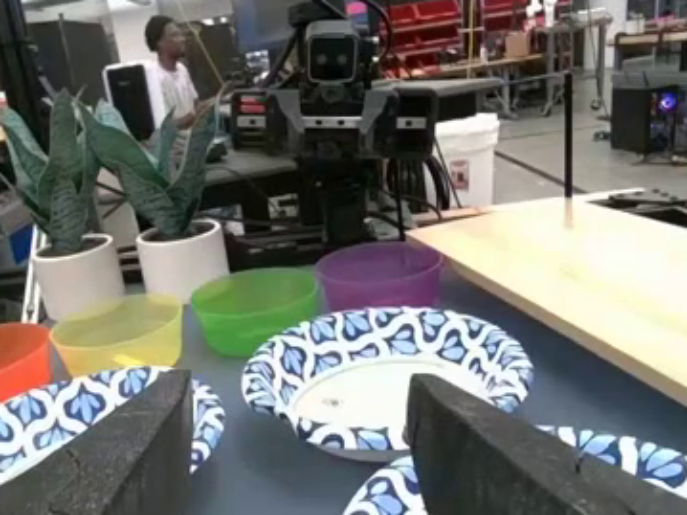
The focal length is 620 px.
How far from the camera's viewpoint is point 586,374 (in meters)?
0.462

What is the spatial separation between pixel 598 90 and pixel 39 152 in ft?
15.109

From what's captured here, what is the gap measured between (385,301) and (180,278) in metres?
0.222

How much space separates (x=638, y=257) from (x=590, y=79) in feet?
14.767

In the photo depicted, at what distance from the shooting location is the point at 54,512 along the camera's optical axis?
5.6 centimetres

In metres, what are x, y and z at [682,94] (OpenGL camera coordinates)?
(1.904, 0.921, -3.924)

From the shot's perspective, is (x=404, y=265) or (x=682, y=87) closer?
(x=404, y=265)

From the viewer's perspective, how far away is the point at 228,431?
1.383ft

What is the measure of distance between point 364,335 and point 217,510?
20.0cm

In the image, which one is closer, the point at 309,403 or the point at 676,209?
the point at 309,403

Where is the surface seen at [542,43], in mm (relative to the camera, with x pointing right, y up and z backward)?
(1345, 1476, -4624)

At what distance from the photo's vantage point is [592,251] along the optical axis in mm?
570

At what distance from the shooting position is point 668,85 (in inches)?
154.50

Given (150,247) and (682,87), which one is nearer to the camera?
(150,247)

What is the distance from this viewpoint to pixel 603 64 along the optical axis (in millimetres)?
4574

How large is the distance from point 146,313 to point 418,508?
333 mm

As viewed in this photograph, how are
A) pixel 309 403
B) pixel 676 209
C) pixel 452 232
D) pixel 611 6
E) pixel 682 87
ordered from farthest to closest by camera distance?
pixel 611 6, pixel 682 87, pixel 676 209, pixel 452 232, pixel 309 403

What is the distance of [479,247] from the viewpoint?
23.95 inches

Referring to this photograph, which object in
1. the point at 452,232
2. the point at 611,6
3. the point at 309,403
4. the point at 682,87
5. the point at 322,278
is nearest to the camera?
the point at 309,403

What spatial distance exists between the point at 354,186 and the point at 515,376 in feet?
1.292

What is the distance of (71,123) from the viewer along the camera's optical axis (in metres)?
0.577

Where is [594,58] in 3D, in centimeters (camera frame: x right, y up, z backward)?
(167.6, 134.9, -460.6)

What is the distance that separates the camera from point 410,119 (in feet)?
1.960
